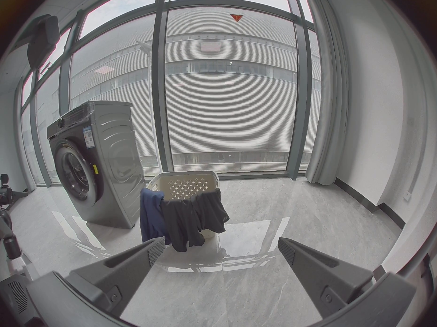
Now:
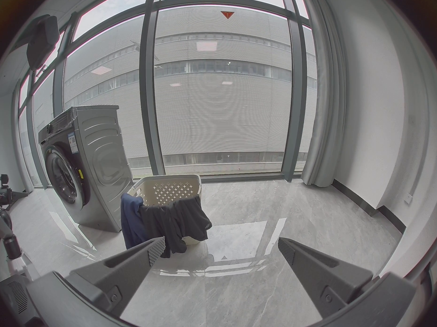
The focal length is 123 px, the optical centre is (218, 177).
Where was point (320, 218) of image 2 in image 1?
[324, 213]
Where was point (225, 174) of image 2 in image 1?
[232, 172]
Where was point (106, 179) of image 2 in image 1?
[120, 175]
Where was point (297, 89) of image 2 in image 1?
[302, 91]
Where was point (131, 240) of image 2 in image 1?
[148, 235]
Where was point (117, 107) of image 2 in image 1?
[131, 104]
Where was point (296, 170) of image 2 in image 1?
[300, 169]
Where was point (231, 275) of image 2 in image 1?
[247, 265]
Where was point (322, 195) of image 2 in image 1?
[325, 193]
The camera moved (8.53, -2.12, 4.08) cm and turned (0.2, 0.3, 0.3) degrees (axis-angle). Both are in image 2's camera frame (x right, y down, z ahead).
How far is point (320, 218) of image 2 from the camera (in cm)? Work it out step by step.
In image 1: (324, 213)
Lens distortion: too large to triangulate
Estimated depth ≈ 79.0 cm
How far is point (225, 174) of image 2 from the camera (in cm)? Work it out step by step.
In image 1: (232, 172)
Lens distortion: small
With the camera's turn undone = (232, 172) rotated by (-0.2, -0.3, -0.3) degrees = (231, 172)
Disparity in x = 231 − 225 = 6 px, too small to triangulate
Estimated depth ≈ 141.3 cm
